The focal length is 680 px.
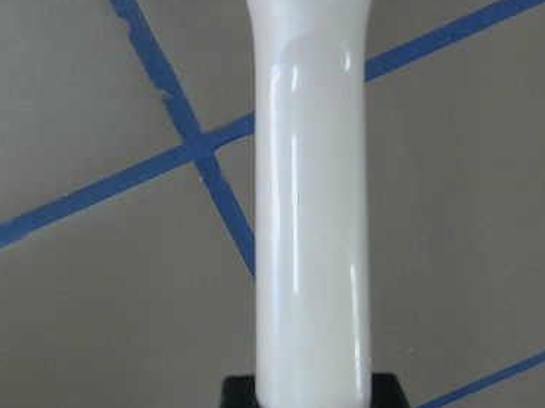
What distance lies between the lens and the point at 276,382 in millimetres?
147

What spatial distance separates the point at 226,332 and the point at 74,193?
0.117 meters

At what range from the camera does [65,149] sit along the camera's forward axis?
0.281 meters

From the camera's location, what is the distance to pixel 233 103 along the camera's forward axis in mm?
288

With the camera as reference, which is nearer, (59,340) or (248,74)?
(248,74)

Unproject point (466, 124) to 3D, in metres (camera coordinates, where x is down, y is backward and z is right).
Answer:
(-0.038, -0.323, 0.092)

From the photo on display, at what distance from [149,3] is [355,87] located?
13.4 centimetres

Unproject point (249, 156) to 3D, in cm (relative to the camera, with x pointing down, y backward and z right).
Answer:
(-2.1, -30.5, -1.0)

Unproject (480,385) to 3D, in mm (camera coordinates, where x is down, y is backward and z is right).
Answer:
(115, -443, 133)

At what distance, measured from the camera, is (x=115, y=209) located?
305mm

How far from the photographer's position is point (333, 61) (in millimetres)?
146

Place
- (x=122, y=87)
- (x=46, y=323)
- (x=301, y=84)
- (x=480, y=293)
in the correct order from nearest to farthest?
1. (x=301, y=84)
2. (x=122, y=87)
3. (x=46, y=323)
4. (x=480, y=293)

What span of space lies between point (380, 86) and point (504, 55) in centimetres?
6.0

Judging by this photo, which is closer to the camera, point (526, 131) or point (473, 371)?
point (526, 131)

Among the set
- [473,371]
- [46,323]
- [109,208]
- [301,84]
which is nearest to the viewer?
[301,84]

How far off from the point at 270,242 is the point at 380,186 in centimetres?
19.2

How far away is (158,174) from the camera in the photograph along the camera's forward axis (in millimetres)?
299

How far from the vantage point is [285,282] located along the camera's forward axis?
0.482 feet

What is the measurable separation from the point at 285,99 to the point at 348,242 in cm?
3.4

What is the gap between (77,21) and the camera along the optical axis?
252mm

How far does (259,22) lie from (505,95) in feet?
0.673

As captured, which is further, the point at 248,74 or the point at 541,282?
the point at 541,282

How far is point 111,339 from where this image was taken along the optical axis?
0.348m
